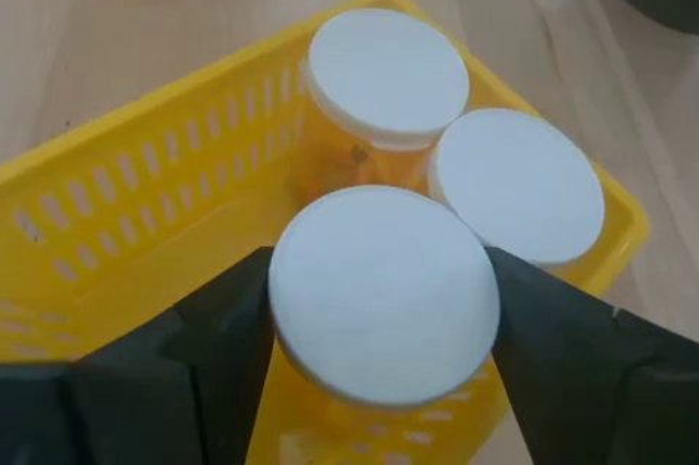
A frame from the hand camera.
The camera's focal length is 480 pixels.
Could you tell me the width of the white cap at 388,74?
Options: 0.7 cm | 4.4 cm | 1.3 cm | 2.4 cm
4.4 cm

